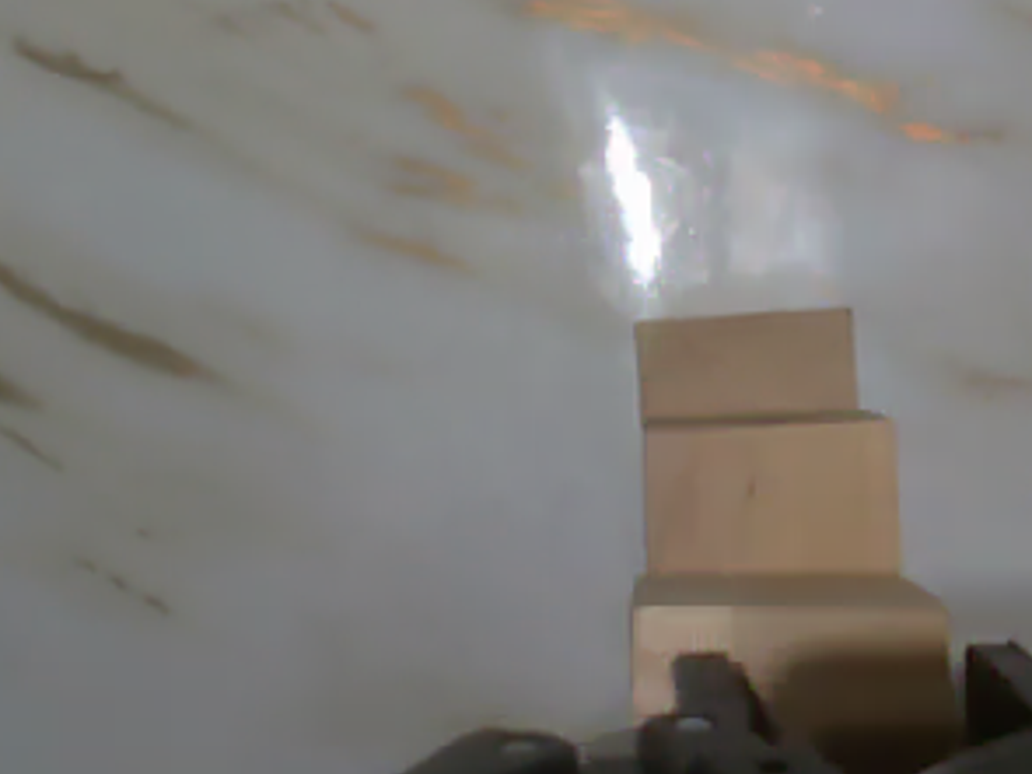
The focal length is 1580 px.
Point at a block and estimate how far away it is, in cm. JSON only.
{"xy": [729, 365], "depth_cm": 34.6}
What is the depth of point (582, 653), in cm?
39.8
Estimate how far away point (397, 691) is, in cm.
40.2
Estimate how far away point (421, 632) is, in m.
0.402
